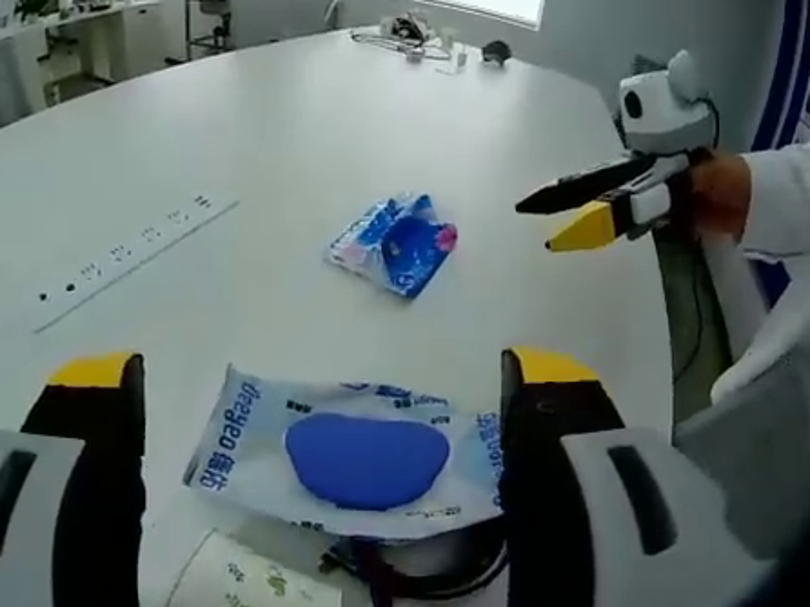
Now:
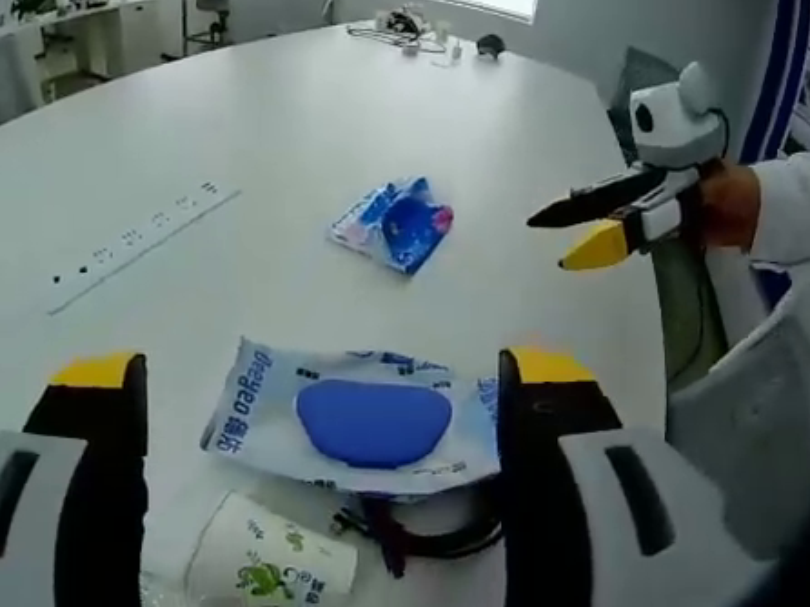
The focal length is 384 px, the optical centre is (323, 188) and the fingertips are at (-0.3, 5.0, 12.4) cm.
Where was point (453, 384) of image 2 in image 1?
[452, 419]
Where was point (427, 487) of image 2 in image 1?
[418, 531]
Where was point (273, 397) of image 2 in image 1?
[261, 431]
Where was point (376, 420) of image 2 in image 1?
[369, 459]
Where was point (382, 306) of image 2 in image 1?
[379, 332]
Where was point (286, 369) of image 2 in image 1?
[275, 402]
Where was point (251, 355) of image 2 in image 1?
[238, 387]
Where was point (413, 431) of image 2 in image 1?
[407, 470]
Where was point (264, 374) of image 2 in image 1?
[251, 407]
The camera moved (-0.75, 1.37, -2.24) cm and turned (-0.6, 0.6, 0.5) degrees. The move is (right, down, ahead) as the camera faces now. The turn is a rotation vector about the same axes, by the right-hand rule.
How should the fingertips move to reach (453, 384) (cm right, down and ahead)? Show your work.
Match in image 1: (452, 419)
Lens distortion: too large to triangulate
Estimated depth ≈ 26.3 cm
Right of the camera ≈ 10.3 cm
Down from the camera ≈ 15.5 cm
Offset = (right, down, depth) − fingertips = (10.3, 15.5, 26.3) − (-0.3, 5.0, 12.4) = (10.6, 10.5, 13.9) cm
Between the fingers? no
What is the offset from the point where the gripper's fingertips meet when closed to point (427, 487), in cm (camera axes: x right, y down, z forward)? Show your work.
Match in image 1: (418, 531)
Lens distortion: too large to triangulate
Estimated depth ≈ 17.1 cm
Right of the camera ≈ 6.2 cm
Down from the camera ≈ 17.9 cm
Offset = (right, down, depth) − fingertips = (6.2, 17.9, 17.1) − (-0.3, 5.0, 12.4) = (6.5, 12.9, 4.7) cm
Between the fingers? no
